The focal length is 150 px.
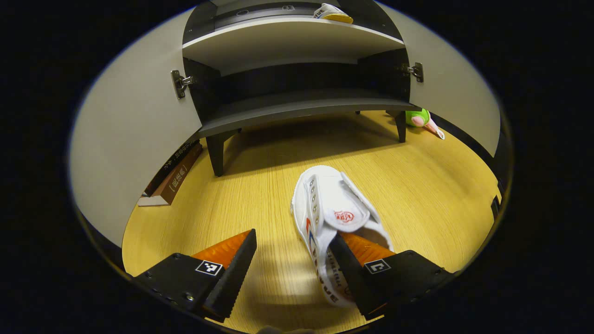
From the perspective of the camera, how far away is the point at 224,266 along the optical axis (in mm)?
72

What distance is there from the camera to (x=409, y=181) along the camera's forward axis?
20.6cm

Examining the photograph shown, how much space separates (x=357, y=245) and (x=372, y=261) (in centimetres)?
3.6

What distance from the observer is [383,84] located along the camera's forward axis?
298mm

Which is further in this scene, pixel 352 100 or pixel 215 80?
pixel 215 80

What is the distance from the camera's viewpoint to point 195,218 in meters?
0.20

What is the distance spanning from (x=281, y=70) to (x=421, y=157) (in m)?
0.47

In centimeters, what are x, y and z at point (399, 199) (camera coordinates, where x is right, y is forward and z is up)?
(15.9, 18.4, -5.5)

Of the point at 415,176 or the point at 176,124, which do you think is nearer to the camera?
the point at 176,124

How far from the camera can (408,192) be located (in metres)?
0.19

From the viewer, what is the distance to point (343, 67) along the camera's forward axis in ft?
1.26

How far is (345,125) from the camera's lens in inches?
15.93

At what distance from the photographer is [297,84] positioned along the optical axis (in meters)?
0.41

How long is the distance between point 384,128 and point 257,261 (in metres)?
0.46

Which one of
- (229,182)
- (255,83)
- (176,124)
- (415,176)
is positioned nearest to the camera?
(176,124)

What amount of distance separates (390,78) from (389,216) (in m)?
0.38

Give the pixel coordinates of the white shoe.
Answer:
[332, 218]

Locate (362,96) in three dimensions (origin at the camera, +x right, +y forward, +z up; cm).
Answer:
(15.0, 27.8, 18.7)
